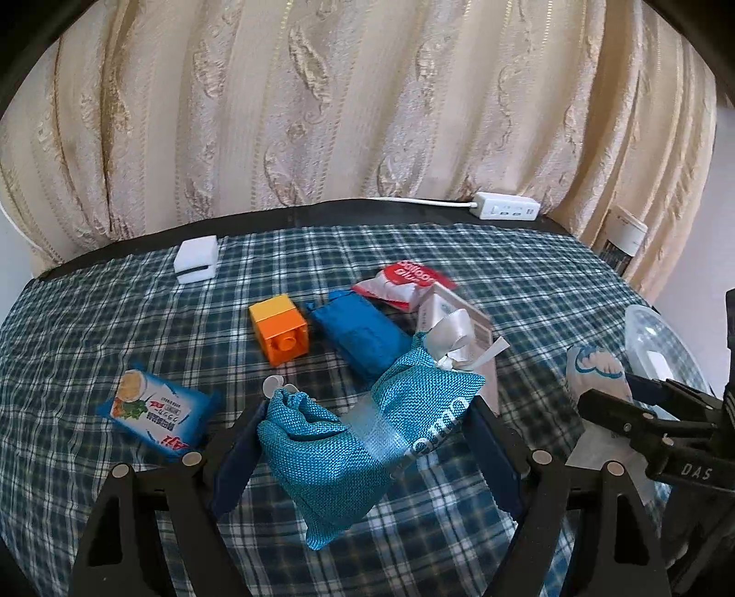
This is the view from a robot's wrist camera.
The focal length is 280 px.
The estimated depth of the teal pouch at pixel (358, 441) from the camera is 4 inches.
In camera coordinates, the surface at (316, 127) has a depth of 12 inches.
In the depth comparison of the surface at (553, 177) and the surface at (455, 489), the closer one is the surface at (455, 489).
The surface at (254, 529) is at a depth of 5 inches.
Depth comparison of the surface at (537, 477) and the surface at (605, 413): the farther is the surface at (605, 413).
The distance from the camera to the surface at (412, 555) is 5 inches.
